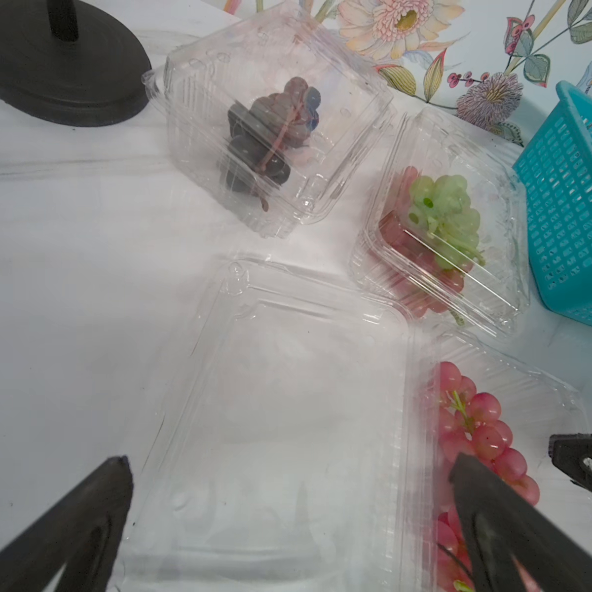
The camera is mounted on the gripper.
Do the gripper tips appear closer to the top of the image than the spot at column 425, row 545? Yes.
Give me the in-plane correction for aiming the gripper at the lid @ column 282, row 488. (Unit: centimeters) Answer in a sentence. The lateral and vertical move bringing the gripper in line with the lid @ column 282, row 488 is 0.6 cm to the left and 8.8 cm down.
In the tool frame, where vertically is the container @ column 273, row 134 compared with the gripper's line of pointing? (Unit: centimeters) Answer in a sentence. The vertical component of the container @ column 273, row 134's offset from the gripper axis, in the wrist image, is 7.4 cm up.
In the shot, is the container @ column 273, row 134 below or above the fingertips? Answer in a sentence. In the shot, the container @ column 273, row 134 is above the fingertips.
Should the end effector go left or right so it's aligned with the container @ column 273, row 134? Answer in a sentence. The container @ column 273, row 134 lies to the gripper's left.
